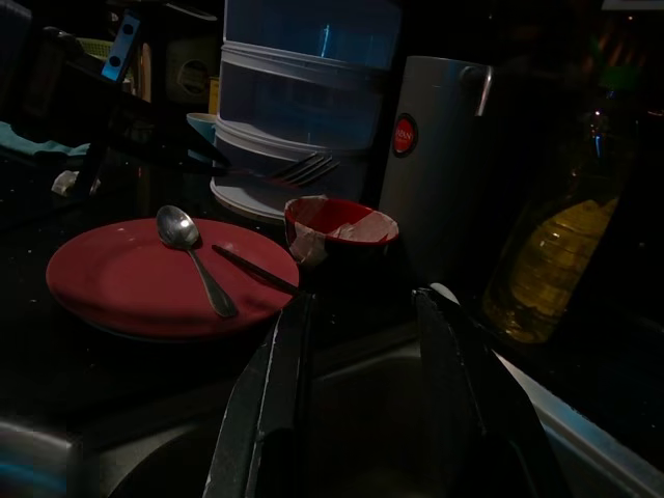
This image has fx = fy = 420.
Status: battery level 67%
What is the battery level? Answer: The battery level is 67%.
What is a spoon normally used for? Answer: A spoon is normally used for eating, scooping or stirring food.
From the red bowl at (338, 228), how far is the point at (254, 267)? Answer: 0.140 meters
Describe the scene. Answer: This is a dimly lit kitchen counter beside a metal sink. A red plate with utensils on it sits near a small red bowl, with stacked clear containers and a grey cylinder behind them. A bottle with yellow on it stands to the right, and dark gripper fingers reach in from the bottom.
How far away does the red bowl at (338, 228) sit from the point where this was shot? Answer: 0.541 meters
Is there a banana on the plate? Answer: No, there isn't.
